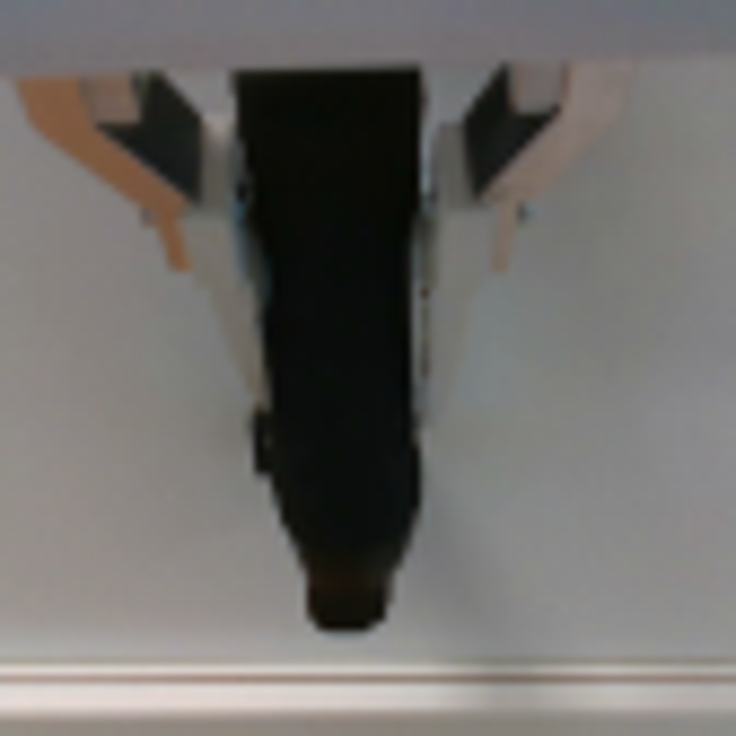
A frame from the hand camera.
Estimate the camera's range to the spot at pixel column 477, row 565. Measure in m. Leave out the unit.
0.453
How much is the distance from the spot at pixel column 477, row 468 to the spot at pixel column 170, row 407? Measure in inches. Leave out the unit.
5.7
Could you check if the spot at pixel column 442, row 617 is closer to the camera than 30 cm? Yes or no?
no
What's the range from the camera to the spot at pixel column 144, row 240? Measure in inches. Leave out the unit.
14.9
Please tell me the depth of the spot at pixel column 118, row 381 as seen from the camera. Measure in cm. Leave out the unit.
41.8
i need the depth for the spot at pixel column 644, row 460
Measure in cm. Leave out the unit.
41.8
